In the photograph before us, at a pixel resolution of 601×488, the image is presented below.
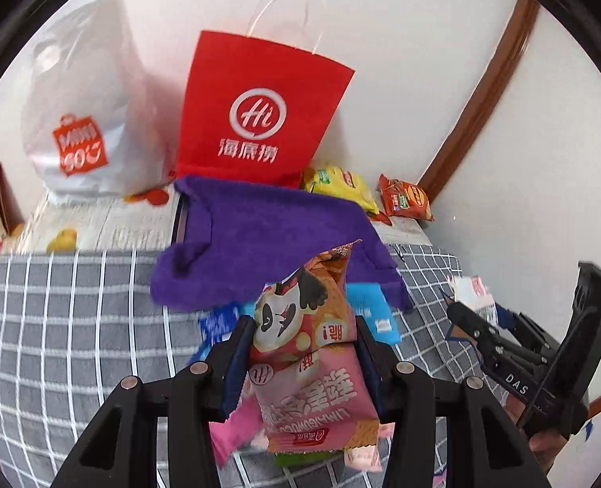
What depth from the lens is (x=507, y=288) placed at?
0.461 m

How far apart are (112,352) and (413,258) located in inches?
21.27

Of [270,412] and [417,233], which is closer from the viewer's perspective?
[270,412]

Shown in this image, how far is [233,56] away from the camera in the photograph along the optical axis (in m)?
0.245

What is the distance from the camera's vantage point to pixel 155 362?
19.4cm

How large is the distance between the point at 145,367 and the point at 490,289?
75.6 cm

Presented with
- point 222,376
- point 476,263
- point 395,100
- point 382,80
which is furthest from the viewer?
point 476,263

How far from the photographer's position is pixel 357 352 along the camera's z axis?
8.6 cm

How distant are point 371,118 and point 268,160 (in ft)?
1.002

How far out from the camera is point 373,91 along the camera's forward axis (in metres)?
0.462

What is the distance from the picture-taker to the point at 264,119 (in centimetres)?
33.4

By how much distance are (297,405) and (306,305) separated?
0.040m

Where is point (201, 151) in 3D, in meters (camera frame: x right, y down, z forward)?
(-0.157, -0.150, 0.346)

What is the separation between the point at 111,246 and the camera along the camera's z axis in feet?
0.845

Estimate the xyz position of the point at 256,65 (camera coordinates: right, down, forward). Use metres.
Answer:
(-0.060, -0.246, 0.264)

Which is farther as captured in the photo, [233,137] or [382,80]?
[382,80]

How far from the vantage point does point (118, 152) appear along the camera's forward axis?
251 millimetres

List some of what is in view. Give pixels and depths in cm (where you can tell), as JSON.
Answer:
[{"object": "white plastic shopping bag", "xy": [83, 115]}, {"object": "white grid", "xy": [68, 321]}, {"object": "pink panda-print snack packet", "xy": [309, 360], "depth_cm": 8.2}]
